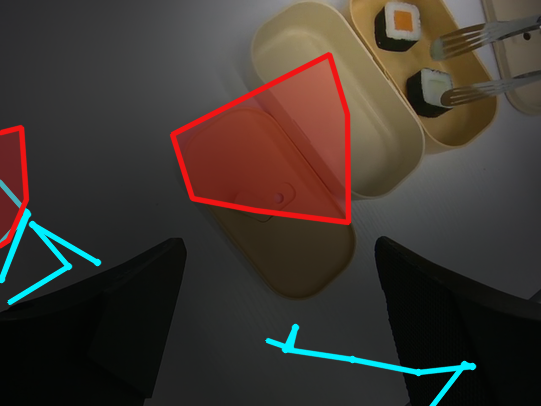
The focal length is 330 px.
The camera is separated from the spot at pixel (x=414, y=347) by 11 cm.
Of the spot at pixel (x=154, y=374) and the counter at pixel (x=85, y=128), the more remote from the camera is the counter at pixel (x=85, y=128).
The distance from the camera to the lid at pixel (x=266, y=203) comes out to 30 cm.
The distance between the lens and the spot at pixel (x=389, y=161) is 34 cm.
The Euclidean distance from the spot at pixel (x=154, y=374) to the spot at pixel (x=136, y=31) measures 29 cm.
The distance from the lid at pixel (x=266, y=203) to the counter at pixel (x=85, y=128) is 17 cm.
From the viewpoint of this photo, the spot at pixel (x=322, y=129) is 33 cm away.
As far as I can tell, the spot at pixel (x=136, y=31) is 30 cm from the camera.
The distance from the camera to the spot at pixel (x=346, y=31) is 30 cm.
